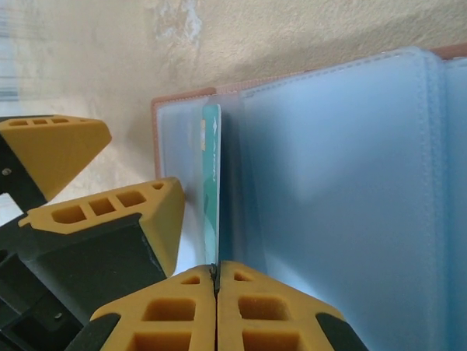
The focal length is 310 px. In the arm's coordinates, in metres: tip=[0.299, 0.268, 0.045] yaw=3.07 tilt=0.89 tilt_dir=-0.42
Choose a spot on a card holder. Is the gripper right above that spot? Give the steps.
Card holder: at (343, 184)
Where the gripper would land: (277, 250)
Error right in the picture ≈ 0.025 m
Error up in the picture ≈ 0.030 m
Picture right, in the arm's axes = (cos(yaw), sin(yaw)) = (cos(3.07), sin(3.07)) = (-0.997, 0.072)
Picture up, in the arm's axes = (-sin(yaw), cos(yaw)) = (-0.072, -0.997)
Move = error right × picture right + error up × picture up = 0.025 × (-0.997, 0.072) + 0.030 × (-0.072, -0.997) = (-0.027, -0.028) m
New position = tip + move = (0.299, 0.268) + (-0.027, -0.028) = (0.272, 0.240) m
Length of the move = √((-0.027)² + (-0.028)²) = 0.039 m
Lined up (within 0.02 m)? 0.039 ≥ 0.02, so no
